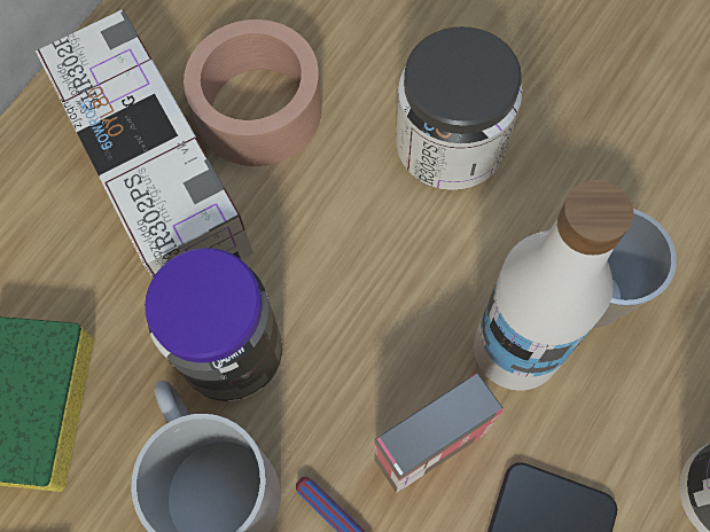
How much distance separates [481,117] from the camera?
1.840 ft

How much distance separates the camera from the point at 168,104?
0.599 m

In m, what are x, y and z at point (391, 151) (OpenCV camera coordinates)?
(0.028, -0.088, 0.662)

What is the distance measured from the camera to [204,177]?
1.897 ft

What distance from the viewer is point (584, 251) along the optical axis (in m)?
0.397

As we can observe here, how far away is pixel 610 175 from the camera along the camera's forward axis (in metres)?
0.651

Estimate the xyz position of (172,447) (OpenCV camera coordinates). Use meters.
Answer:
(-0.116, 0.115, 0.536)

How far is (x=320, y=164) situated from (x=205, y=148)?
92 mm

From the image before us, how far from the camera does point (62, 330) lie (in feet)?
1.891

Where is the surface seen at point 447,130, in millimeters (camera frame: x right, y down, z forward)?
(61, -90, 570)

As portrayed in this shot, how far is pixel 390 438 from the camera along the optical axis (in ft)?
1.633

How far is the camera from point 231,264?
50.9cm

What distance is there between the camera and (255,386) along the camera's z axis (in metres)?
0.576

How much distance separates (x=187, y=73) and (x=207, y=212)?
5.11 inches

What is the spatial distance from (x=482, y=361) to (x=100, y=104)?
324 mm

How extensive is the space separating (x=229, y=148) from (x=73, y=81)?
0.401 feet
